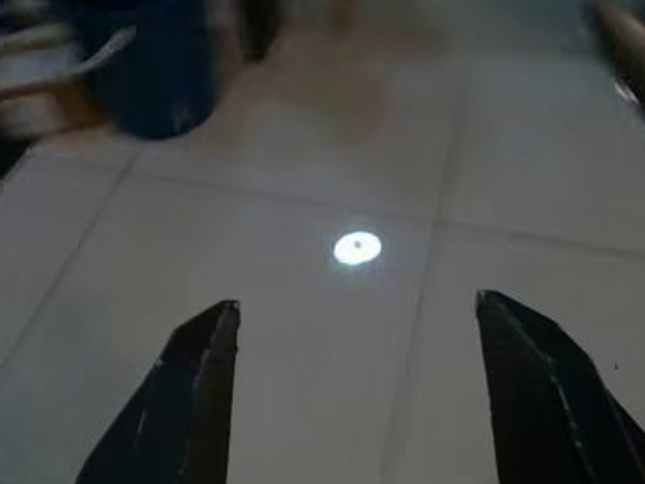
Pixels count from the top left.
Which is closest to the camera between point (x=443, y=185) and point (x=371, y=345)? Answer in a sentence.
When point (x=443, y=185) and point (x=371, y=345) are compared by distance to the camera, the closer is point (x=371, y=345).

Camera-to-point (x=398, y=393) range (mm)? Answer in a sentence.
Measured from the camera, point (x=398, y=393) is 915 millimetres away.

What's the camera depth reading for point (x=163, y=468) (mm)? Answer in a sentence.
Looking through the camera, point (x=163, y=468) is about 71 millimetres away.

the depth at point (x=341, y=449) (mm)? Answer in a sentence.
As far as I can tell, point (x=341, y=449) is 871 millimetres from the camera.

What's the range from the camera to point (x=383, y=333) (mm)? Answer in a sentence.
The depth of point (x=383, y=333) is 971 millimetres.

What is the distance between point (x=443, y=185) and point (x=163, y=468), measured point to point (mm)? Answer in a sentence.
The distance of point (x=443, y=185) from point (x=163, y=468) is about 1108 millimetres.

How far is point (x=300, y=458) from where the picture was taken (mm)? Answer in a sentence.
In this image, the depth of point (x=300, y=458) is roughly 866 millimetres.

